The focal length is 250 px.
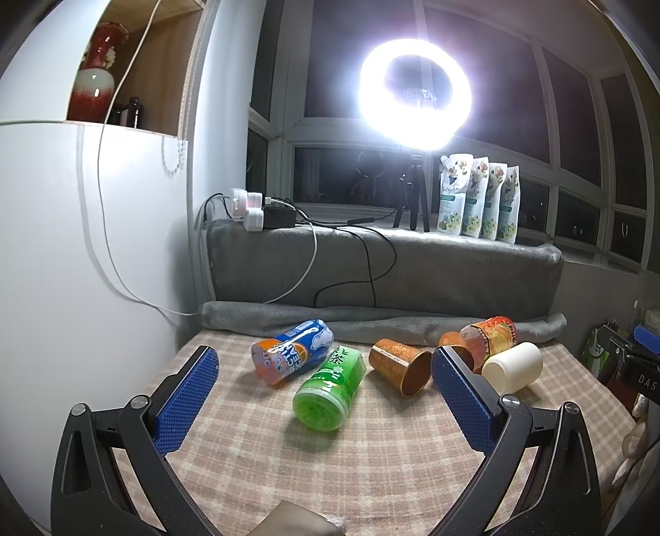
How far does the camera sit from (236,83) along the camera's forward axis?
54.9 cm

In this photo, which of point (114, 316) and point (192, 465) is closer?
point (192, 465)

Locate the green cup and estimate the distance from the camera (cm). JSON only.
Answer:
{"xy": [330, 386], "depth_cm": 27.2}

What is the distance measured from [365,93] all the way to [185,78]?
15.93 inches

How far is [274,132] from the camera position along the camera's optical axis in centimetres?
102.5

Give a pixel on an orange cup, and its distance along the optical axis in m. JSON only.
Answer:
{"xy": [401, 367], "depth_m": 0.318}

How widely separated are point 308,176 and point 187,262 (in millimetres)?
888

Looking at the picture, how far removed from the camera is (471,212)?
60.3 cm

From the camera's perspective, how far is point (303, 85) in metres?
1.009

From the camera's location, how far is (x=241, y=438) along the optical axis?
9.71 inches

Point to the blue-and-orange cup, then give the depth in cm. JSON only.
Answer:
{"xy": [293, 351], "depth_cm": 35.5}

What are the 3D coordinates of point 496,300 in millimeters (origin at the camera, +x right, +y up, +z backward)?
(379, -58, -470)

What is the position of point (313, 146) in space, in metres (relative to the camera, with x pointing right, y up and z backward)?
(-0.060, 0.633, -1.151)

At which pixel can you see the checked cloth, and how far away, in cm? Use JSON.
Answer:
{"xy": [371, 461], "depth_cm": 22.5}

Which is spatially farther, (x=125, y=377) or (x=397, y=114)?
(x=397, y=114)

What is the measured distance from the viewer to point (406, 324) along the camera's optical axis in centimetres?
45.7

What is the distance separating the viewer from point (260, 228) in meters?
0.469

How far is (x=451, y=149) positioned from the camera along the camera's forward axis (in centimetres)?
106.2

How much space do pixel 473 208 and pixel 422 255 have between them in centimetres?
29.6

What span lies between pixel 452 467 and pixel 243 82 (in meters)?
0.991

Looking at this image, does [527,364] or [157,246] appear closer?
[527,364]
